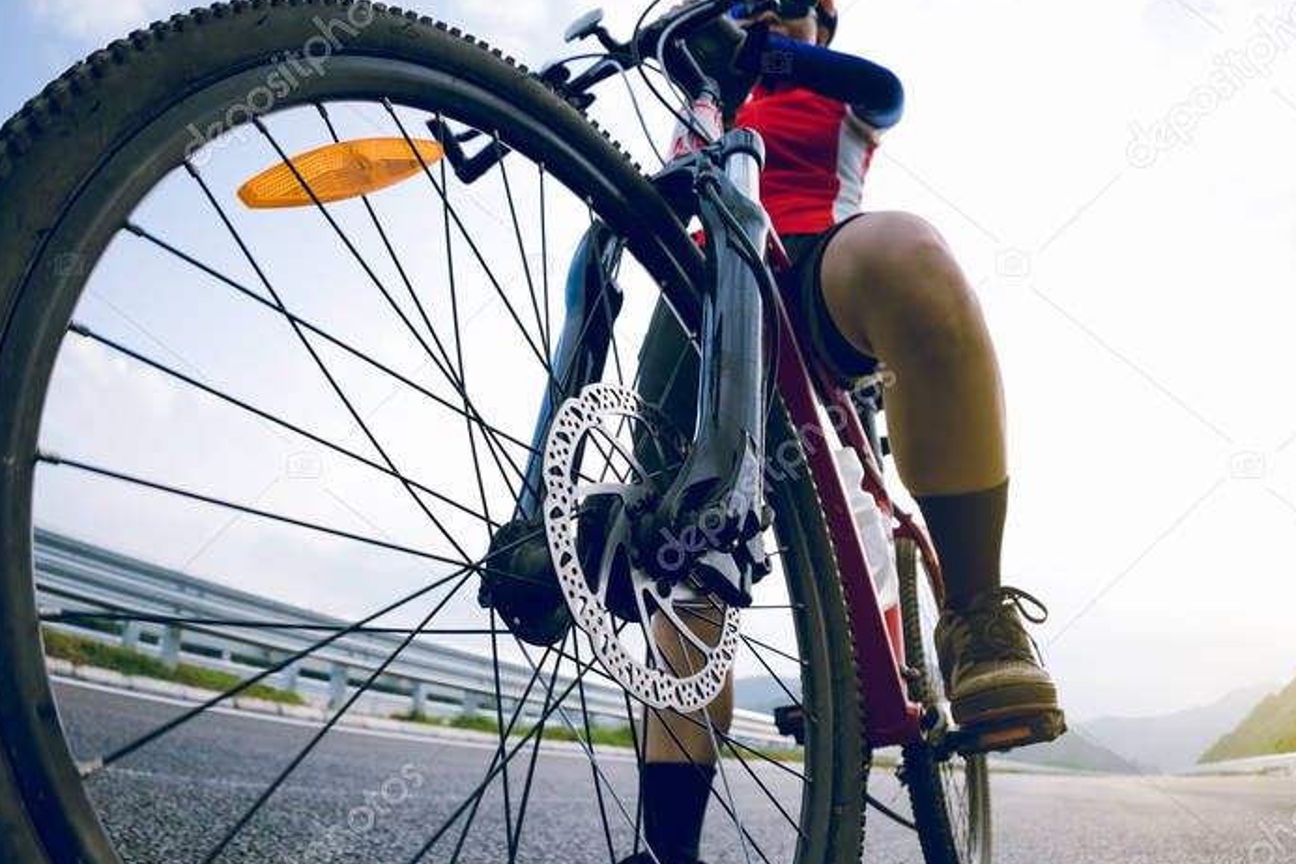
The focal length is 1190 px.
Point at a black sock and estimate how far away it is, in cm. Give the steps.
Pixel: (967, 539)
Edge pixels: (964, 608), (967, 492)
Size in pixels = sqrt((967 - 964)^2 + (608 - 492)^2) = 116 px
Real size: about 13.9 cm
Distance from the camera = focal length * real size / size in pixels = 1190 * 13.9 / 116 = 142.6 cm
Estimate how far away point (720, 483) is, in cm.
99.2
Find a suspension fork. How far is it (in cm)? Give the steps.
Pixel: (726, 395)
Edge pixels: (707, 588), (745, 128)
Size in pixels = sqrt((745 - 707)^2 + (588 - 128)^2) = 462 px
Real size: about 39.6 cm
Distance from the camera = focal length * real size / size in pixels = 1190 * 39.6 / 462 = 102.0 cm
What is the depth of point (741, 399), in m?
1.022
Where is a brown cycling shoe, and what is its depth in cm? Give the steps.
Pixel: (997, 666)
Edge pixels: (975, 599), (1023, 743)
Size in pixels = sqrt((1023 - 975)^2 + (743 - 599)^2) = 152 px
Real size: about 17.4 cm
Distance from the camera = focal length * real size / size in pixels = 1190 * 17.4 / 152 = 136.2 cm
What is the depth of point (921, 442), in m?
1.381
